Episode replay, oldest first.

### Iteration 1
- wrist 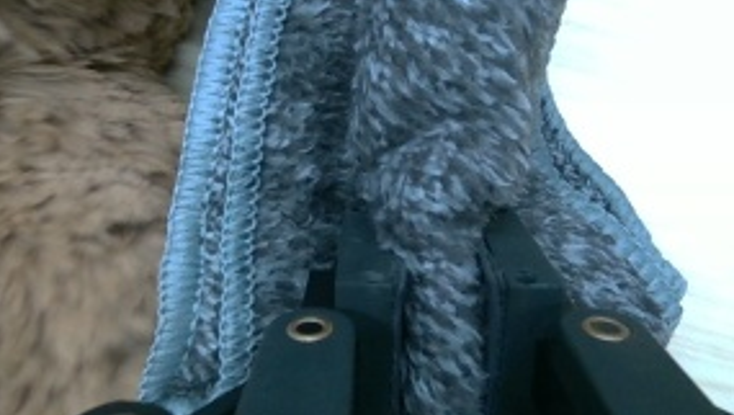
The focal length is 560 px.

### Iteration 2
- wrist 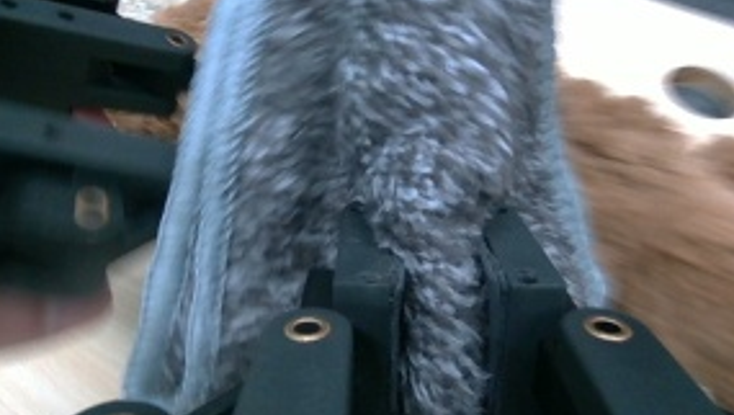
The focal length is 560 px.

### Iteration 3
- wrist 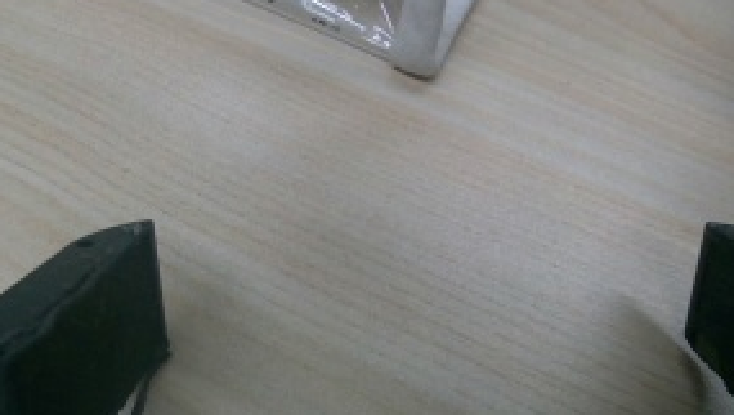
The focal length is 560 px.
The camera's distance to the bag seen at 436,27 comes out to one hundred thirty-one millimetres.
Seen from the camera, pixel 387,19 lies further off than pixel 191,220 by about twenty-six millimetres.
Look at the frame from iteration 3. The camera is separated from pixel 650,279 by one hundred eight millimetres.
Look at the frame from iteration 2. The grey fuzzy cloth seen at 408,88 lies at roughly ninety-one millimetres from the camera.
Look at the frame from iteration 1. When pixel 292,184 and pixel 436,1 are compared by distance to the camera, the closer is pixel 436,1.
